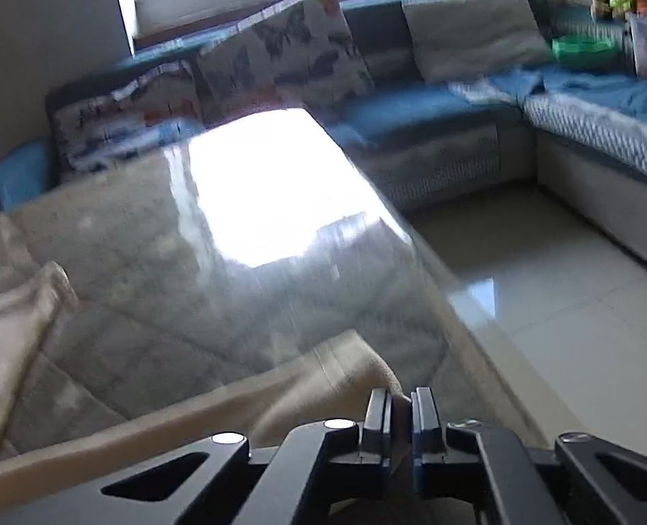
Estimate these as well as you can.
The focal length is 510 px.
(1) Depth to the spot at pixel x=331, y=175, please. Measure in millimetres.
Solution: 416 millimetres
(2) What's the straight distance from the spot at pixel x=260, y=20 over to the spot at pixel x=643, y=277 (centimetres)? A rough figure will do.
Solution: 162 centimetres
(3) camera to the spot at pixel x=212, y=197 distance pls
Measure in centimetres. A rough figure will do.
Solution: 44 centimetres
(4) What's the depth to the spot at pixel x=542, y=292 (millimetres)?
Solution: 1251 millimetres
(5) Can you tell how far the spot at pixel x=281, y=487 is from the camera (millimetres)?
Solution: 71 millimetres
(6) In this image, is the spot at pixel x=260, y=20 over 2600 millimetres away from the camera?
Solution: no
